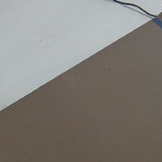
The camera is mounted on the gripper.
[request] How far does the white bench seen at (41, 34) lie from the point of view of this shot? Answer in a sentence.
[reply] It's about 85.5 cm away.
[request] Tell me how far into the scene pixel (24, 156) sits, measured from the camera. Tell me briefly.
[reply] Roughly 55.0 cm.
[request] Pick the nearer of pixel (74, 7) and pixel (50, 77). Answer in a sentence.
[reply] Pixel (50, 77) is the nearer one.
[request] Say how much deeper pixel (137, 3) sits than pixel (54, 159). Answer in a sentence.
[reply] That's about 32.3 cm.
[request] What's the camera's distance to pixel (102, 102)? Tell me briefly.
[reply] Around 58.8 cm.
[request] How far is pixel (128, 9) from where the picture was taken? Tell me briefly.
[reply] About 85.8 cm from the camera.
